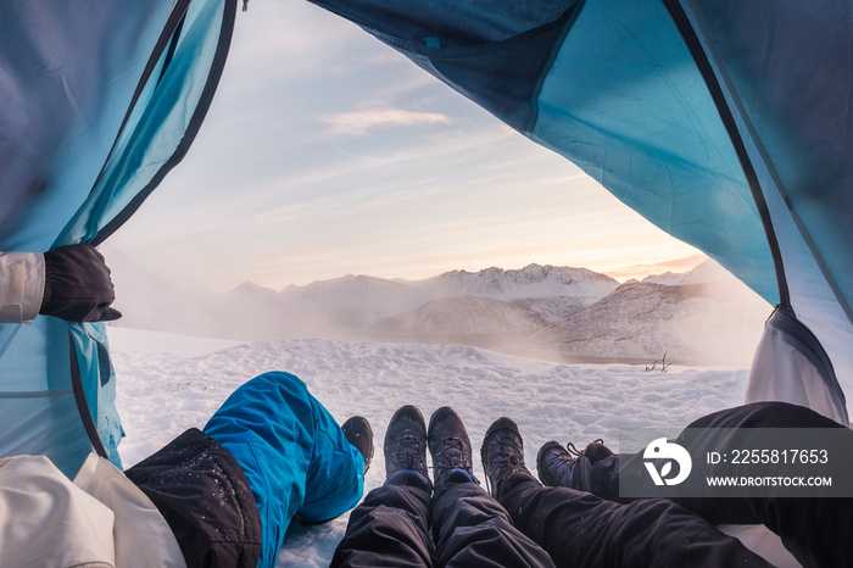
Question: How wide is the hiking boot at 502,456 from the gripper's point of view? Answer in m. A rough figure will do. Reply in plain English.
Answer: The width of the hiking boot at 502,456 is 0.10 m.

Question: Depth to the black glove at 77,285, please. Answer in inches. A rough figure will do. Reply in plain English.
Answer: In camera coordinates, the black glove at 77,285 has a depth of 33 in.

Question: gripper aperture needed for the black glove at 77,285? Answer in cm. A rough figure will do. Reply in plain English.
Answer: The black glove at 77,285 measures 12 cm across.

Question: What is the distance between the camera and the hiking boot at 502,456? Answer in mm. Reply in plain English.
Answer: Relative to the camera, the hiking boot at 502,456 sits at a depth of 1260 mm.

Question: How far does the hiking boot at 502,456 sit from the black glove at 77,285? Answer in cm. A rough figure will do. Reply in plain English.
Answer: Between the black glove at 77,285 and the hiking boot at 502,456, the distance is 90 cm.

